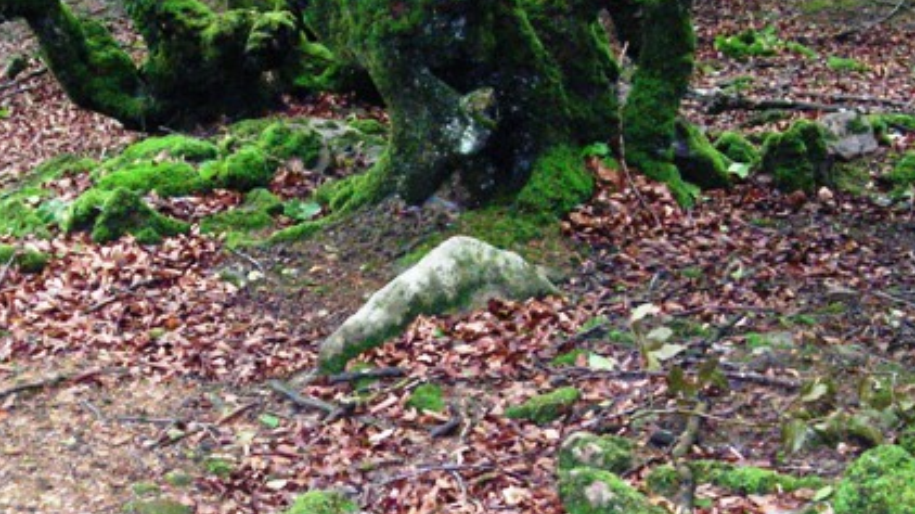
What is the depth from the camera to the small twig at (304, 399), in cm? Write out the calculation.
Edge pixels: (267, 383), (343, 412)
True size across the line of sight ≈ 22.4 cm
Size in the image = √((343 - 267)² + (412 - 383)²) = 81 px
Focal length ≈ 1900 px
Depth = focal length × true size / size in the image = 1900 × 22.4 / 81 = 525.4 cm
